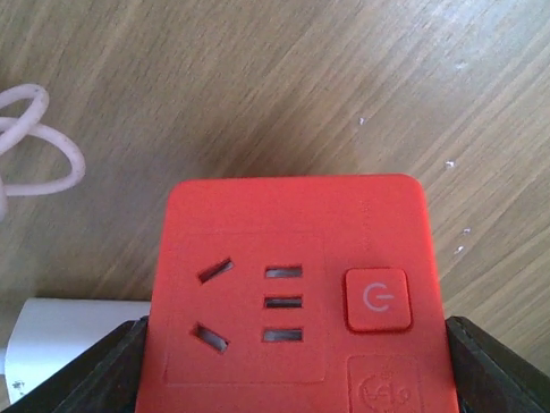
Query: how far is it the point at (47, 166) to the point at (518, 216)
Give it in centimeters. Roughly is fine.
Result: 16 centimeters
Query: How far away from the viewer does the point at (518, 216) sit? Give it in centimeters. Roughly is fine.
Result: 16 centimeters
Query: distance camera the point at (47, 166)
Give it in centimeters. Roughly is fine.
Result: 13 centimeters
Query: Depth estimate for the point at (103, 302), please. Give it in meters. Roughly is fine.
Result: 0.16 meters
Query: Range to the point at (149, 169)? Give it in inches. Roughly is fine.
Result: 5 inches
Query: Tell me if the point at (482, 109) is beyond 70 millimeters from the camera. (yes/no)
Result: yes
